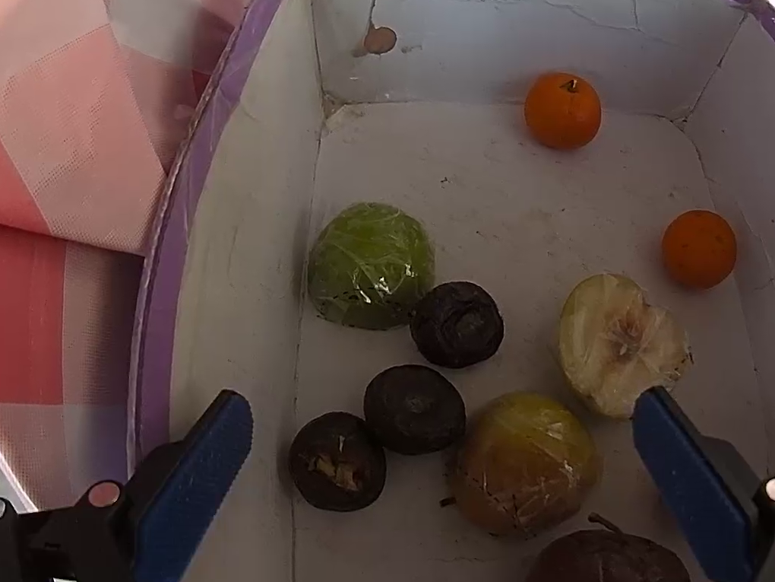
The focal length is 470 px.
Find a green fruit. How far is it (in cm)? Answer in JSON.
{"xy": [371, 259], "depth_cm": 19.5}
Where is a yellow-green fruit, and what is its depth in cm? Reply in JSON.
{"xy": [528, 462], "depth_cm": 16.4}
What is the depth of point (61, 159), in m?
0.08
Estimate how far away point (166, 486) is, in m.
0.07
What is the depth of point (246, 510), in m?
0.14
